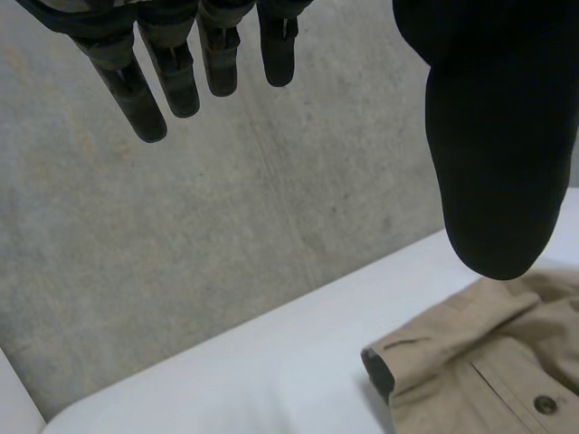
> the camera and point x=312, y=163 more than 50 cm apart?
yes
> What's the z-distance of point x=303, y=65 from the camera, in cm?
70.8 cm
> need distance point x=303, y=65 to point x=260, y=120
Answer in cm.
14.3 cm
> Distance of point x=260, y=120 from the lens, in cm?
69.7 cm
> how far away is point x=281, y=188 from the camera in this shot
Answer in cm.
72.7 cm
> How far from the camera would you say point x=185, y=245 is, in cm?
68.6 cm
